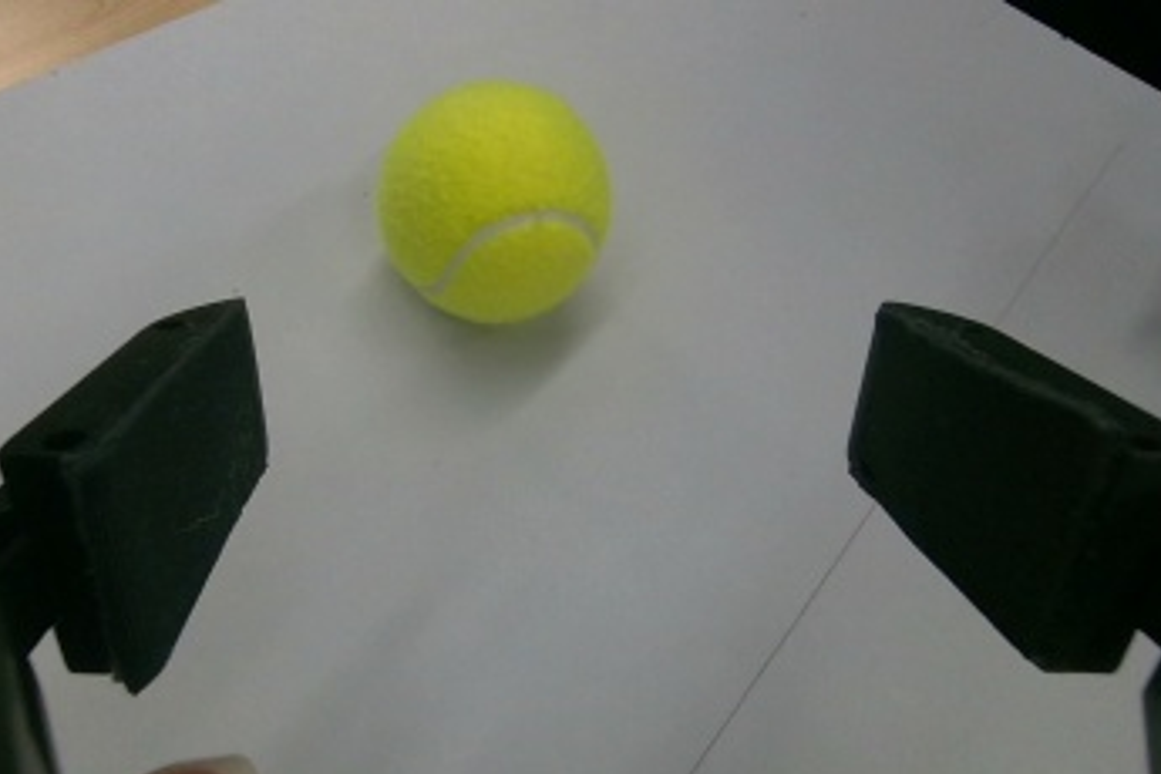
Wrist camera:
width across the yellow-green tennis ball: 6 centimetres
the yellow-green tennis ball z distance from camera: 18 centimetres
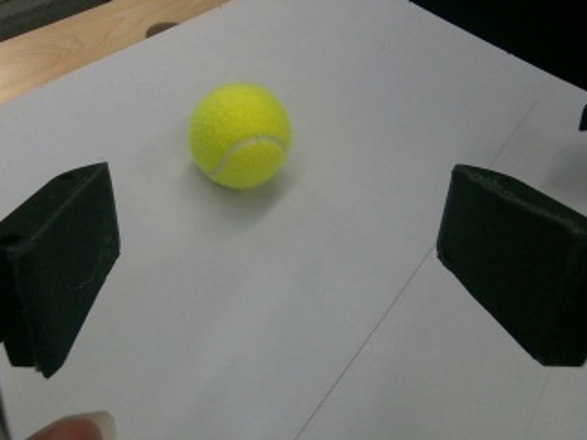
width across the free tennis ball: 6 centimetres
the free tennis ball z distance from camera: 23 centimetres
